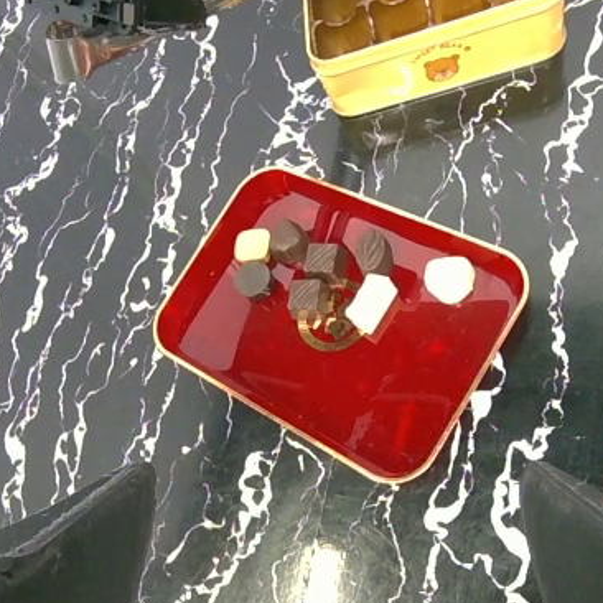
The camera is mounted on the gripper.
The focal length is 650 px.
Q1. Which side of centre, left or right, is the only one the gold tin at x=521, y=33 is absent from?
A1. Left.

Q2. Suppose the gold tin at x=521, y=33 gets flicked horizontally so it crosses the whole picture before leaving. Does it go right or left?
A2. Left.

